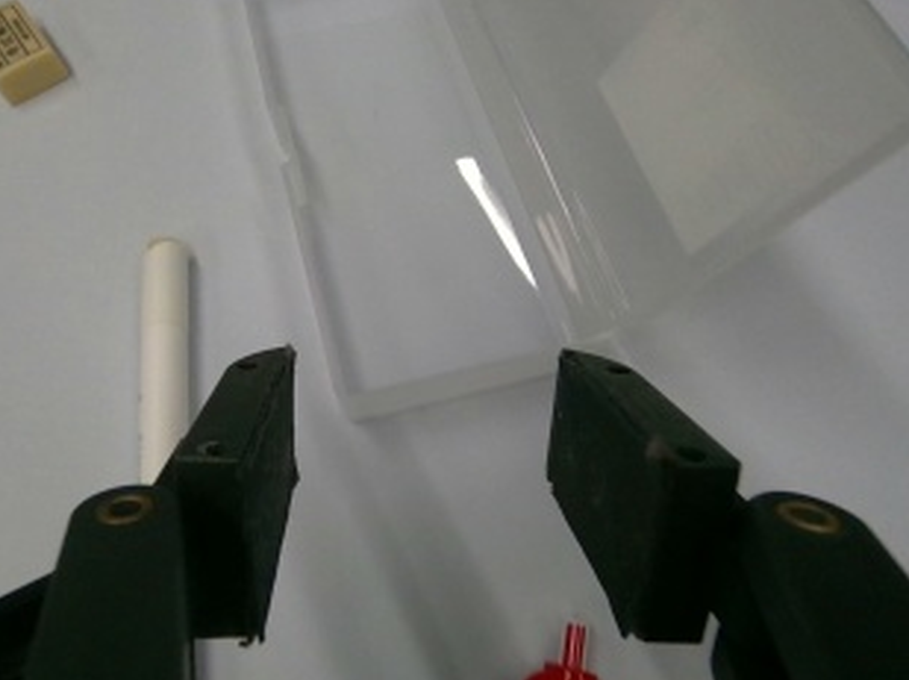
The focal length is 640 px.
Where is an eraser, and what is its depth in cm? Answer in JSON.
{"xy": [16, 51], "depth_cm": 21.5}
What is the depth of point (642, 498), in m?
0.074
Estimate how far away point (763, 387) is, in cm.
16.8
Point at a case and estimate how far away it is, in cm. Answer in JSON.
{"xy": [416, 219], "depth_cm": 19.4}
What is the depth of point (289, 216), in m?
0.197
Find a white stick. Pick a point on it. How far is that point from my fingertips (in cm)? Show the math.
Where the fingertips would meet: at (411, 387), depth ≈ 11.2 cm
White stick: at (163, 342), depth ≈ 17.4 cm
Ahead = object depth - fingertip depth = 17.4 - 11.2 = 6.2 cm
Right of the fingertips ≈ -6.3 cm
Down from the fingertips ≈ -0.8 cm
Total distance = sqrt(ahead^2 + right^2 + down^2) = sqrt(6.2^2 + (-6.3)^2 + (-0.8)^2) = 8.9 cm
